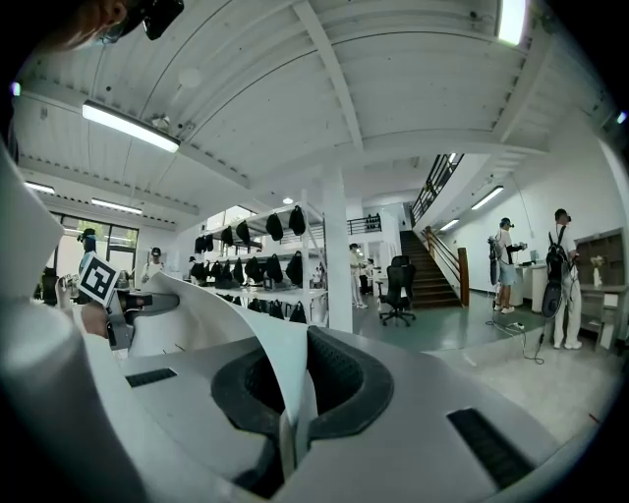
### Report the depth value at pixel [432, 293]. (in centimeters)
289.0 cm

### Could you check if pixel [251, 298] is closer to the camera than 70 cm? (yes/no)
no

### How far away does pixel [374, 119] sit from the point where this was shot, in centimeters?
127.2 cm

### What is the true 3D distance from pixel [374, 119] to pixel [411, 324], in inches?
114.4 in

